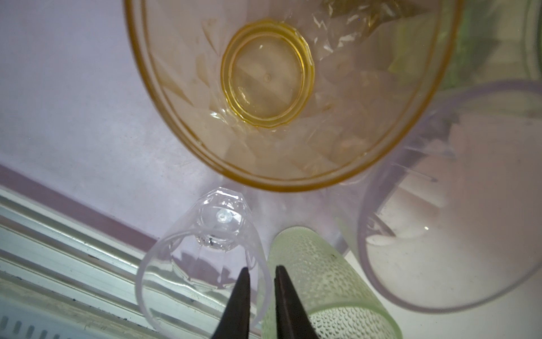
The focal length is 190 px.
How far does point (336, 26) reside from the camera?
5.04 inches

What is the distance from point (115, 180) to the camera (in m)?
0.147

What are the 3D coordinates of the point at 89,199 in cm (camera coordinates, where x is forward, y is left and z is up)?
(14.9, 13.3, -2.2)

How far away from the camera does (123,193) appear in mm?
149

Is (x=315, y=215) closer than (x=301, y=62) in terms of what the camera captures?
No

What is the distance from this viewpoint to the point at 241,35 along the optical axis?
124mm

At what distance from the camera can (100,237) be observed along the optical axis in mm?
161

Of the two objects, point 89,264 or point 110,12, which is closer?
point 110,12

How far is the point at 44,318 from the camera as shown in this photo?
17.6 centimetres

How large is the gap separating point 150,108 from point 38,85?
2.81 inches

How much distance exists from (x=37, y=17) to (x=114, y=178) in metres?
0.102

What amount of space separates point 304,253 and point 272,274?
2.6cm

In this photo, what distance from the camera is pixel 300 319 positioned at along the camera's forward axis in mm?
62

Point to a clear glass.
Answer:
[205,249]

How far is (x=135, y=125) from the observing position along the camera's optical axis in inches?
5.38

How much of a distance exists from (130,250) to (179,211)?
0.058 meters

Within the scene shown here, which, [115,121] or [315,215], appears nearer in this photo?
[115,121]

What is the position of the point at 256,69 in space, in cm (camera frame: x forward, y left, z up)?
(13.0, 0.2, 6.4)
